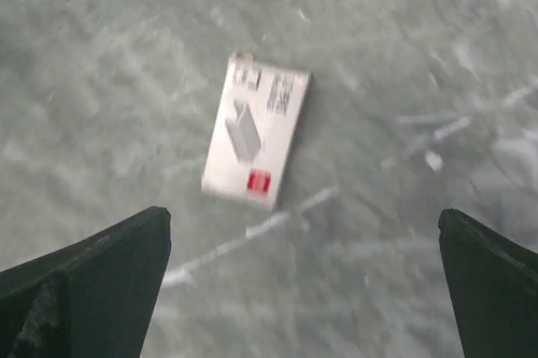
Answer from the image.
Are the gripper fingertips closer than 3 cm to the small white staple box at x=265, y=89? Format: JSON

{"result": false}

